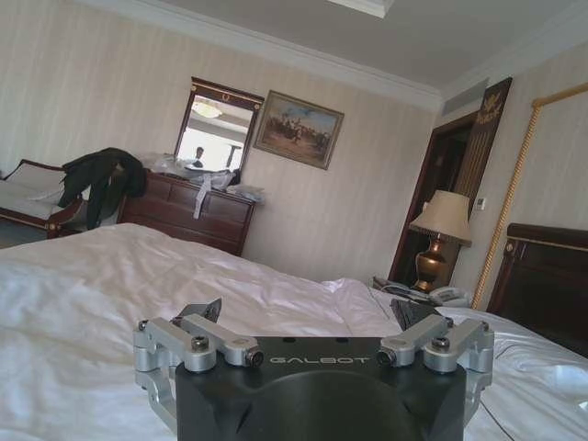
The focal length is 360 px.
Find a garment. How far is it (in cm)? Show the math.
Position in the image: (113, 174)
Opposite edges: (81, 157), (116, 208)
Size in the image = sqrt((116 - 81)^2 + (208 - 157)^2) = 62 px
Real size ≈ 50.4 cm
Distance from the camera = focal length * real size / size in the image = 360 * 50.4 / 62 = 292.6 cm
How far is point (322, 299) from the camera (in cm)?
150.2
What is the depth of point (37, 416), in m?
0.460
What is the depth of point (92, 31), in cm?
359.8
